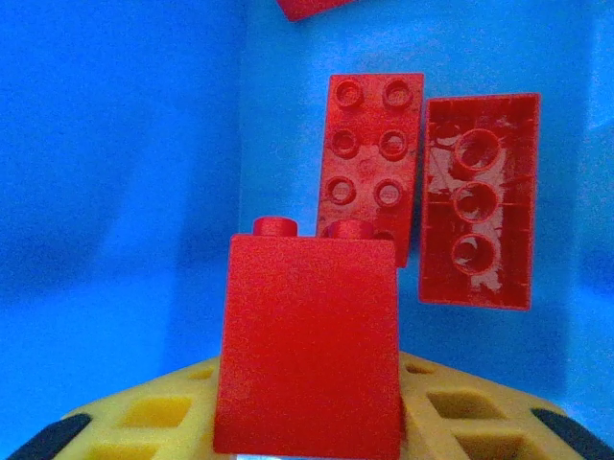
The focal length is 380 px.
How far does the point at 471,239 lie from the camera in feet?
0.39

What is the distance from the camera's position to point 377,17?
0.471 feet

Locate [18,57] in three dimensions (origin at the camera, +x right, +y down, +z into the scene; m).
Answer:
(-0.053, -0.033, 0.070)

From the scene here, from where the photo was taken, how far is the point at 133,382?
0.10 metres

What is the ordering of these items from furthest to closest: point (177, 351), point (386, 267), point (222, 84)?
1. point (222, 84)
2. point (177, 351)
3. point (386, 267)

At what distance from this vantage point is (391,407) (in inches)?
2.52

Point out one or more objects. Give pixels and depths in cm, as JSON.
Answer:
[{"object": "red studded plastic brick", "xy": [308, 345], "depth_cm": 6.6}]

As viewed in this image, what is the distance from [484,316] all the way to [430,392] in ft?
0.26

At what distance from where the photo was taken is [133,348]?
101 millimetres

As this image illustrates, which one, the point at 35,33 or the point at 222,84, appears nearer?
the point at 35,33

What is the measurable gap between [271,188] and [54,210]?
0.291 feet

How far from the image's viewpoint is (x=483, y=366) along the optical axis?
0.14 m

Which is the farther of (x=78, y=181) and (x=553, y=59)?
(x=553, y=59)

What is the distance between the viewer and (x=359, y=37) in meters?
0.15

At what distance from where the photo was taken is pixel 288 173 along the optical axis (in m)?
0.15

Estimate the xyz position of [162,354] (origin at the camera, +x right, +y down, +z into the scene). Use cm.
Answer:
(-4.2, 3.7, 11.2)

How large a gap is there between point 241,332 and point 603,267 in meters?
0.12

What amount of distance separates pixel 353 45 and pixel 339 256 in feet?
0.36
